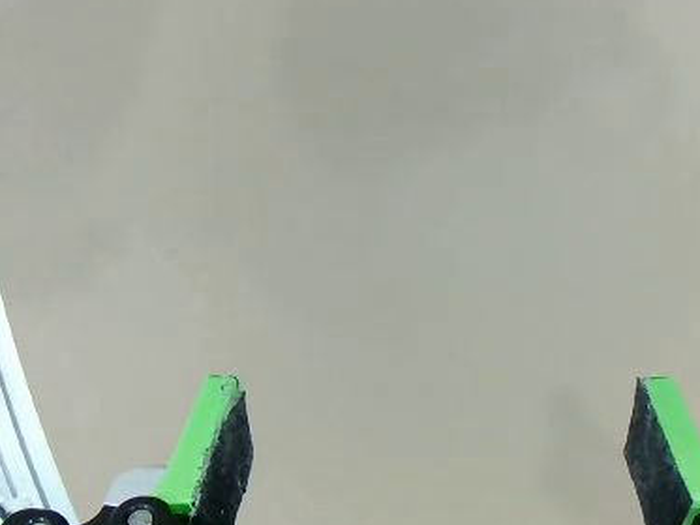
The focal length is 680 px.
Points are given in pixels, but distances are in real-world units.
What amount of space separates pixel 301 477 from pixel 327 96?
0.22 meters

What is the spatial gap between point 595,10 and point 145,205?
0.30 metres

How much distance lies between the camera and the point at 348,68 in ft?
1.27

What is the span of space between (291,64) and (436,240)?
136 mm

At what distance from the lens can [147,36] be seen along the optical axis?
1.326 ft

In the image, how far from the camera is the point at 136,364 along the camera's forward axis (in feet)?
1.25

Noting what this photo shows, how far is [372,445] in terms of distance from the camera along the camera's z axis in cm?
36.4

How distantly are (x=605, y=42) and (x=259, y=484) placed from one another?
0.33 m

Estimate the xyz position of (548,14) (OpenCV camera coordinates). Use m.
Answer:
(0.118, -0.151, 0.379)

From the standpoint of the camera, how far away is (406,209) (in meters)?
0.38

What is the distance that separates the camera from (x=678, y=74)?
367mm

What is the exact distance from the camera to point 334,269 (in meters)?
0.38

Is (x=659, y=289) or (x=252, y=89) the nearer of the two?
(x=659, y=289)

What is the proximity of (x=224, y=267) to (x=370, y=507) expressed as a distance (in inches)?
6.19

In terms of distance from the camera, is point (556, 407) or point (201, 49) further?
point (201, 49)

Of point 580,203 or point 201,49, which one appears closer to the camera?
point 580,203

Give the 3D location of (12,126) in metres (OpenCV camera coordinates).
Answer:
(-0.228, -0.087, 0.409)

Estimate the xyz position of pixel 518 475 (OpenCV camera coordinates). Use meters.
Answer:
(0.091, 0.119, 0.354)

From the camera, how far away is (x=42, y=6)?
0.42 metres

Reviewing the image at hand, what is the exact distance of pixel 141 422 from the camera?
0.38 m
